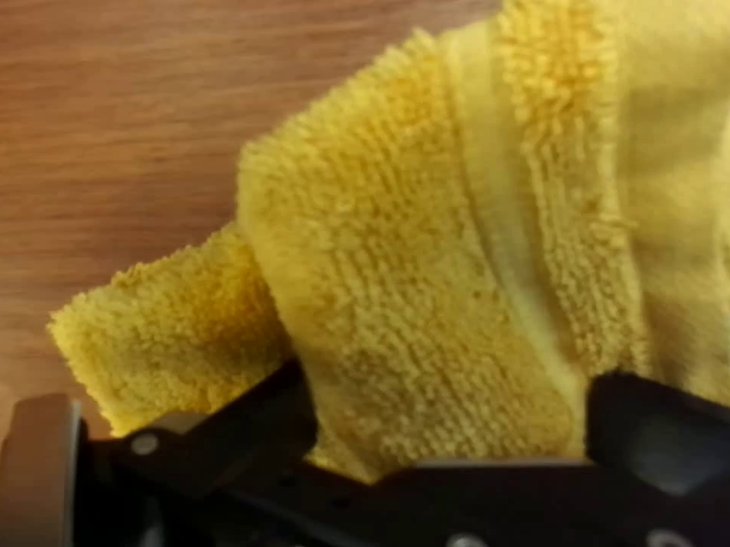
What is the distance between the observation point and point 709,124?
0.116 meters

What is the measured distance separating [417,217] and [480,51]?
0.117 ft

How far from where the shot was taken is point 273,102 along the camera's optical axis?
5.32 inches

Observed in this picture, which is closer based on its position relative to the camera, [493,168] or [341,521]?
[341,521]

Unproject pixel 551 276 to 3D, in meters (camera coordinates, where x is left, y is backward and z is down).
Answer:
(-0.040, -0.123, 0.001)

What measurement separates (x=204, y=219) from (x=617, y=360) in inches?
4.11

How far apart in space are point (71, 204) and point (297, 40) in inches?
2.88

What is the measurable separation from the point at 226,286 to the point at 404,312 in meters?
0.041

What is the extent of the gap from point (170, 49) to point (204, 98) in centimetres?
1.4

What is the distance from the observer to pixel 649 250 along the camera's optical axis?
12.2 centimetres

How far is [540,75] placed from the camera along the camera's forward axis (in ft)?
0.367

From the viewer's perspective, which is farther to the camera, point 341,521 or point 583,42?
point 583,42

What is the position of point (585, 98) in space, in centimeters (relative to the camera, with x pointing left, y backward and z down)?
(-4.3, -11.2, -3.4)

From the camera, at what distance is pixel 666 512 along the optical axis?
0.075 meters

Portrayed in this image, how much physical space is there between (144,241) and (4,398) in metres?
0.065

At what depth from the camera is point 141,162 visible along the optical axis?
141 mm

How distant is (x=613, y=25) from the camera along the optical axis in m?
0.110

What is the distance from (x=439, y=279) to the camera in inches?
4.80

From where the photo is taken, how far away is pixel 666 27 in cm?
11.0

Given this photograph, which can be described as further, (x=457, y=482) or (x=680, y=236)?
(x=680, y=236)

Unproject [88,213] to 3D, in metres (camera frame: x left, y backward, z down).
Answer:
(0.073, -0.145, -0.016)
